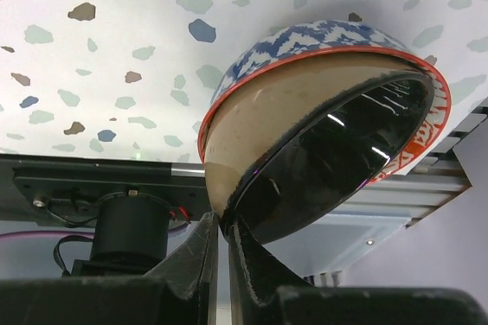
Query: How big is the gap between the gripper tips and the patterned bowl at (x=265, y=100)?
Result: About 5.4 centimeters from the patterned bowl at (x=265, y=100).
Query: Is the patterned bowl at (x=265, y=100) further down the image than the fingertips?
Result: No.
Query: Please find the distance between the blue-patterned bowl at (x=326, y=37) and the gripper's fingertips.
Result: That's about 8.3 centimeters.
